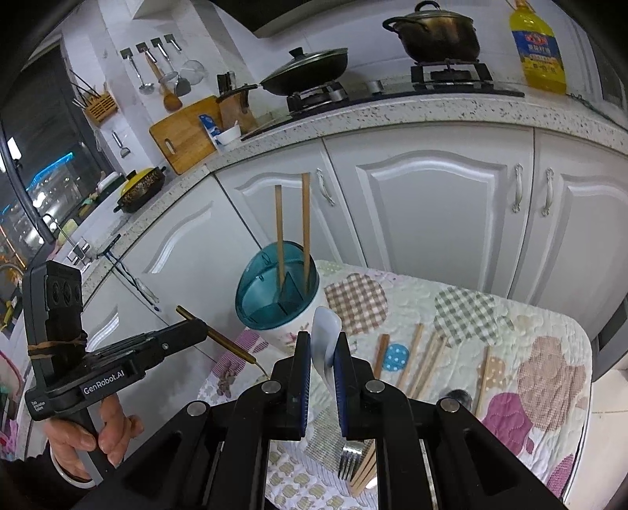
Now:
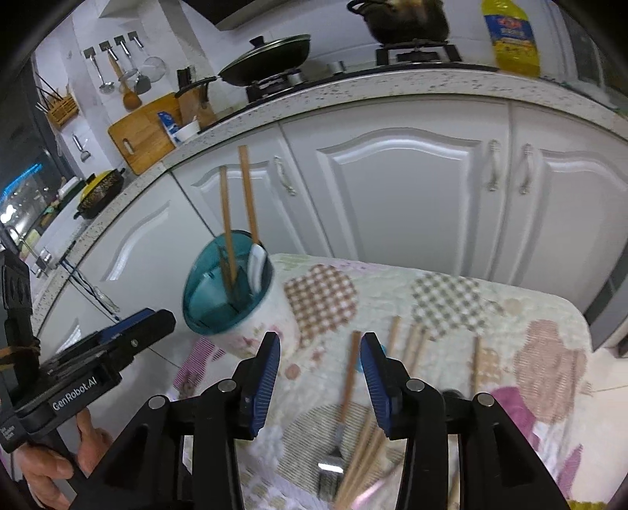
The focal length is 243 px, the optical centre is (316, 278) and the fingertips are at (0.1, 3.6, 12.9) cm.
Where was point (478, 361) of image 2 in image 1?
[486, 368]
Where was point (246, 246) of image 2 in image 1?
[294, 255]
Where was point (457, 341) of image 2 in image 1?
[470, 349]
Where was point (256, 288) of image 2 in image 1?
[304, 292]
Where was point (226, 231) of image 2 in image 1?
[278, 240]
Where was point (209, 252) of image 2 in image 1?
[260, 257]
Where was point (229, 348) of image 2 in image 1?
[275, 341]
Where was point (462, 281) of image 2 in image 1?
[479, 297]
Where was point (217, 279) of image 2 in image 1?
[267, 282]
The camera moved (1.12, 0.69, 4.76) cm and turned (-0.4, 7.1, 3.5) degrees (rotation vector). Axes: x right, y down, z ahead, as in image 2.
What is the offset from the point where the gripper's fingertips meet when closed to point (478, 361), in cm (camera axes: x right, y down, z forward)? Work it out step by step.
In image 1: (486, 368)
Lens distortion: too large to triangulate
Depth ~ 21.2 cm
Right of the camera ~ 17.9 cm
Down from the camera ~ 9.2 cm
From the fingertips = (right, down, depth) - fingertips = (17.9, 9.2, 21.2) - (0.1, 3.6, 12.9) = (17.8, 5.6, 8.3) cm
Between the fingers? no
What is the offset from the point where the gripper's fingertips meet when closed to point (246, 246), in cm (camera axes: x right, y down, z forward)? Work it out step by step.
In image 1: (294, 255)
Lens distortion: too large to triangulate
Depth ~ 27.2 cm
Right of the camera ~ -8.2 cm
Down from the camera ~ -3.7 cm
From the fingertips = (right, down, depth) - fingertips = (-8.2, -3.7, 27.2) - (0.1, 3.6, 12.9) = (-8.3, -7.3, 14.3) cm
Between the fingers? no
